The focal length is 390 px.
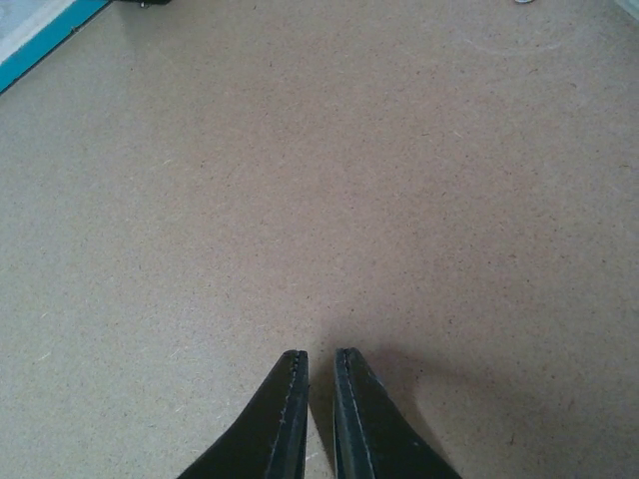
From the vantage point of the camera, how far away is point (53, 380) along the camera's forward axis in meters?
0.131

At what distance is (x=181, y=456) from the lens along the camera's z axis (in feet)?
0.360

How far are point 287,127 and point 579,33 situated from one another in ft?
0.268

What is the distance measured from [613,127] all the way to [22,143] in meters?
0.212

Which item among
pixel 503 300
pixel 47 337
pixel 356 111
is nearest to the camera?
pixel 503 300

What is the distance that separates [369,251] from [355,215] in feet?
0.036

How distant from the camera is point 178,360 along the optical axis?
11.7cm

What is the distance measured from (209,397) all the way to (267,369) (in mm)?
20

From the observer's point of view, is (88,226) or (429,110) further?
(88,226)

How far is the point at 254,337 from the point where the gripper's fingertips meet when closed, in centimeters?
2.5

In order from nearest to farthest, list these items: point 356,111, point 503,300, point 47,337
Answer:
point 503,300, point 356,111, point 47,337

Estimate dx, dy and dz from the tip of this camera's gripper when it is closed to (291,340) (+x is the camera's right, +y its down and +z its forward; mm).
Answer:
(-8, -5, 11)

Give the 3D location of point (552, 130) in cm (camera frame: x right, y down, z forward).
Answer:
(5.7, -2.6, 9.4)

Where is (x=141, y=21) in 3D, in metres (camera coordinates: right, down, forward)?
(-0.074, -0.090, 0.161)

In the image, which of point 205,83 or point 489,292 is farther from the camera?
point 205,83

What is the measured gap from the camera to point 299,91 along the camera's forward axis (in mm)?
124

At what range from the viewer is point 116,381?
12.2cm

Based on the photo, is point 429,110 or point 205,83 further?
point 205,83

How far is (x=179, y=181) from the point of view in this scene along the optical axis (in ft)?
0.434

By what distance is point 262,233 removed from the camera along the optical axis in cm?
11.7

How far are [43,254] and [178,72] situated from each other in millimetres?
86

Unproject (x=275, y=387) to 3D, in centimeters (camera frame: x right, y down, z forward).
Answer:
(-0.8, 2.7, 7.1)

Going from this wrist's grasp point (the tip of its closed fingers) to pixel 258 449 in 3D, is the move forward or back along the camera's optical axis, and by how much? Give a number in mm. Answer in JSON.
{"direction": "back", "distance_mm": 43}

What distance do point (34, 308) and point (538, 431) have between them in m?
0.163

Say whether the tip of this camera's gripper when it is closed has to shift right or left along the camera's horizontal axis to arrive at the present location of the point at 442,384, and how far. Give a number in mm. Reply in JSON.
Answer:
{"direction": "right", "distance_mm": 28}

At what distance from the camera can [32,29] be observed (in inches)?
6.67

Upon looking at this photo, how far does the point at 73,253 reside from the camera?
14.1cm
